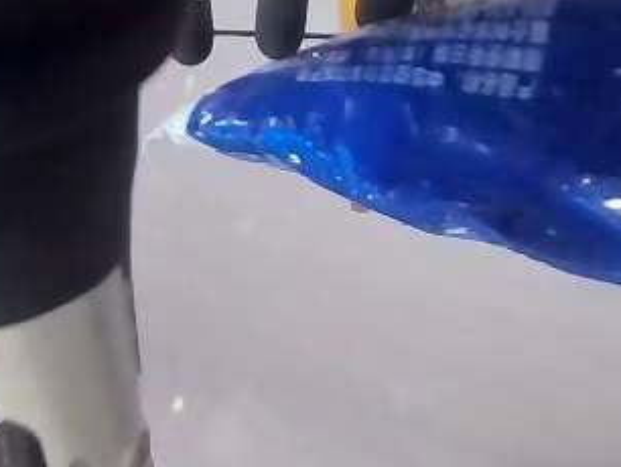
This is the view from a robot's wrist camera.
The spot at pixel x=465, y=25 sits 3.8 inches from the camera.
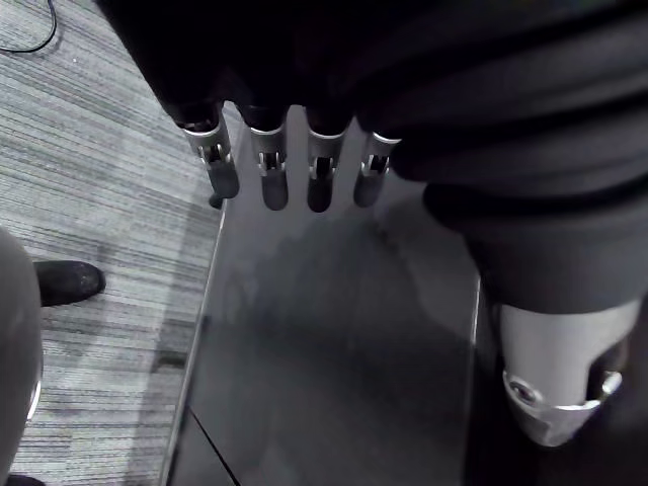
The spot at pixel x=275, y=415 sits 7.4 inches from the camera.
